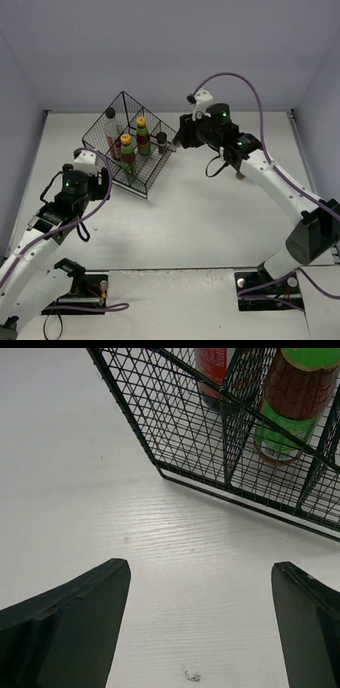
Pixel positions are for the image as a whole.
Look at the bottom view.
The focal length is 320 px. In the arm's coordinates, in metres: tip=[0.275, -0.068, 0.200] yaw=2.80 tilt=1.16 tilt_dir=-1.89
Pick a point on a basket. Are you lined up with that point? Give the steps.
Basket: at (197, 453)
Where the gripper would land if it went straight down: (213, 595)
Gap right in the image: about -0.017 m
Gap up in the image: about 0.154 m
Image right, in the arm's axes = (cos(yaw), sin(yaw)) = (cos(2.80), sin(2.80)) = (-0.942, 0.335)
Image up, in the arm's axes = (-sin(yaw), cos(yaw)) = (-0.335, -0.942)
Move = gap right * image right + gap up * image up = -0.017 * (-0.942, 0.335) + 0.154 * (-0.335, -0.942) = (-0.036, -0.151) m
New position = tip + move = (0.275, -0.068) + (-0.036, -0.151) = (0.239, -0.219) m
Distance to move = sqrt((-0.036)^2 + (-0.151)^2) = 0.155 m
Lined up (within 0.02 m)? 0.155 >= 0.02, so no
